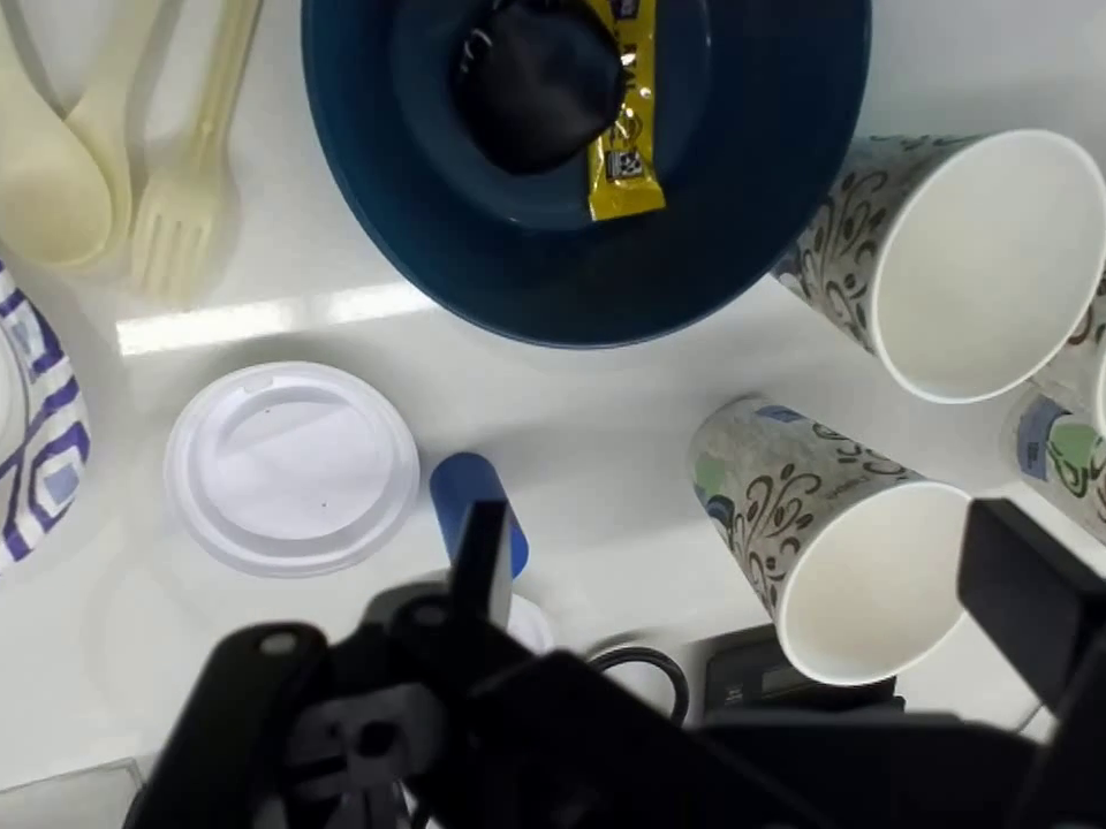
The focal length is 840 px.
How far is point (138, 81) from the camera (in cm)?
27.5
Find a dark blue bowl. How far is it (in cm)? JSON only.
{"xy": [559, 280], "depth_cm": 31.0}
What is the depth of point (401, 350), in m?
0.336
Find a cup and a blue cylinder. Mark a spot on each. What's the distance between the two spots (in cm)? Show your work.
Cup: at (840, 527), depth ≈ 30.8 cm
Blue cylinder: at (462, 481), depth ≈ 33.6 cm
Offset in the image plane ≈ 14.3 cm
Depth offset = 33.6 - 30.8 = 2.8 cm
Total distance = √(offset in the image plane² + depth offset²) = √(14.3² + 2.8²) = 14.6 cm
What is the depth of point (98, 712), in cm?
35.7
